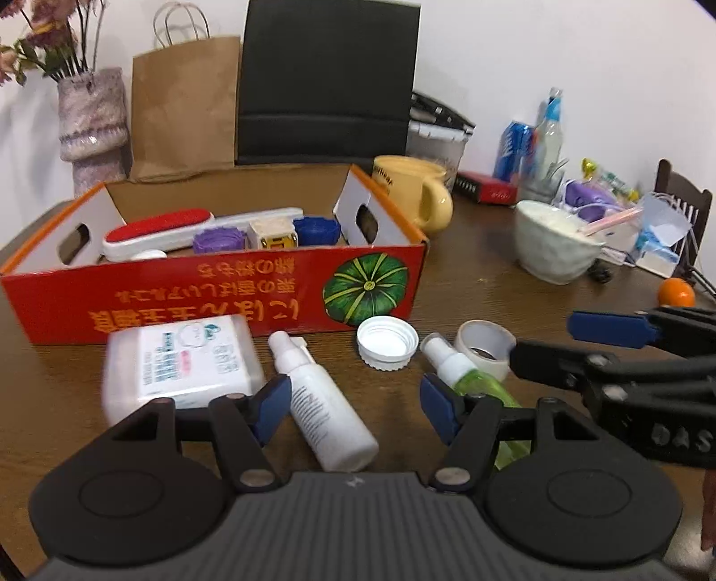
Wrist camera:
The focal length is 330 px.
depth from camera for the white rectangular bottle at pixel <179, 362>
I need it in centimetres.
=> approximately 14.5 centimetres
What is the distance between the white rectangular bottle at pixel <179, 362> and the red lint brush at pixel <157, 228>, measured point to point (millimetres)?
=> approximately 218 millimetres
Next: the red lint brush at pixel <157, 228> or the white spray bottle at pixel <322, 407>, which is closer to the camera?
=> the white spray bottle
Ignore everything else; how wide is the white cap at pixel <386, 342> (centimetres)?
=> approximately 4.2 centimetres
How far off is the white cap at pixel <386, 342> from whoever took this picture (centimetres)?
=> approximately 21.7 centimetres
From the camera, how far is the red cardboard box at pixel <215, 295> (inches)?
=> approximately 7.8 inches
